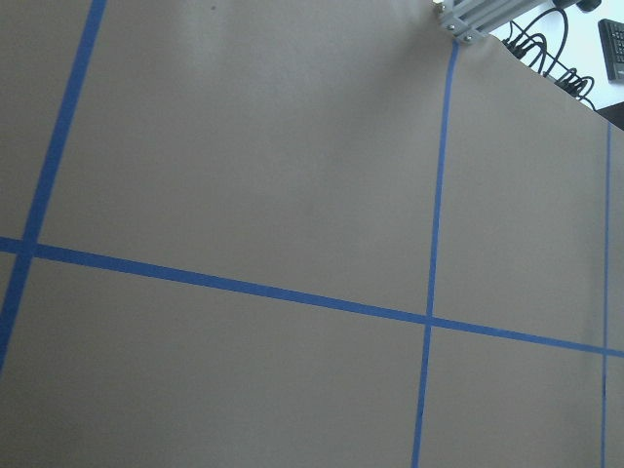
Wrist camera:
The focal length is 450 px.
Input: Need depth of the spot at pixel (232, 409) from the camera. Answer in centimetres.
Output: Around 38.8 cm.
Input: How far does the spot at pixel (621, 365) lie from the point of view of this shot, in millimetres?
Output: Around 733 mm.
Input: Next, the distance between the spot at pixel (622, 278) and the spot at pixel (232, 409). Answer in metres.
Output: Around 0.705 m.
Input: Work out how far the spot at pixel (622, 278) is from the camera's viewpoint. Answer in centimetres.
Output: Around 76.2 cm.
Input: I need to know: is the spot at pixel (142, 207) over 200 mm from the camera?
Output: Yes.
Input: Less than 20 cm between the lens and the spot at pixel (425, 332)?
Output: No.
